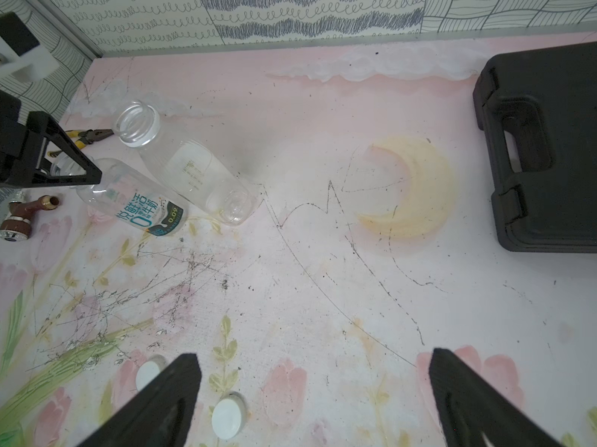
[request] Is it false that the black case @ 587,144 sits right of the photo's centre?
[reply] No
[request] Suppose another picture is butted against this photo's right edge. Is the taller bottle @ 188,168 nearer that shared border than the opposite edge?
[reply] No
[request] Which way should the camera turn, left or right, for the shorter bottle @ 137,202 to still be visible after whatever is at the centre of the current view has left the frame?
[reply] Left
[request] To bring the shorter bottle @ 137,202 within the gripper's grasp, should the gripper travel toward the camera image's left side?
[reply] Yes
